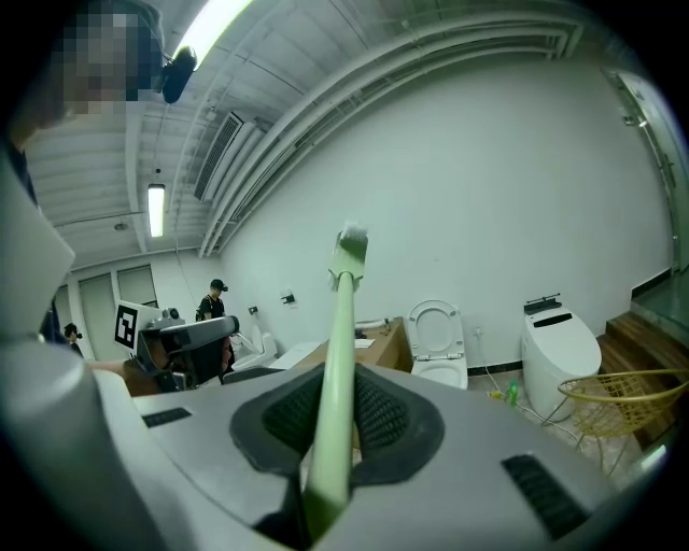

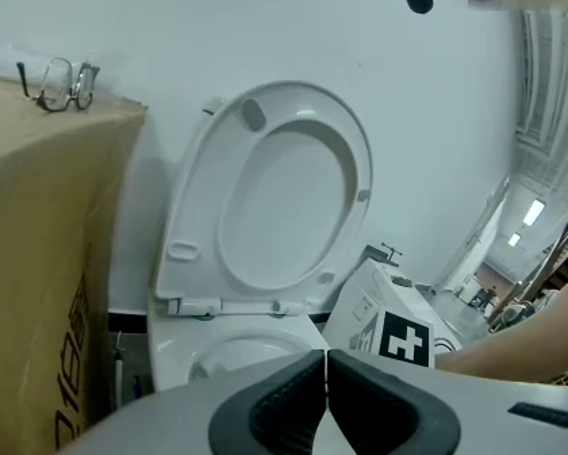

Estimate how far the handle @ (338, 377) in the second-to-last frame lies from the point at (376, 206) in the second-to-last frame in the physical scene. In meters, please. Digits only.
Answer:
1.39
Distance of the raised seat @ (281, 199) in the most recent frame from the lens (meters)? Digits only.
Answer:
0.34
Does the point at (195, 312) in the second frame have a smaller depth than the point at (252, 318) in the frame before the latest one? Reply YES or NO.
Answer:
YES.
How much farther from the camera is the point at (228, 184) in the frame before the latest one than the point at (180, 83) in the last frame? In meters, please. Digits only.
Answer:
1.15
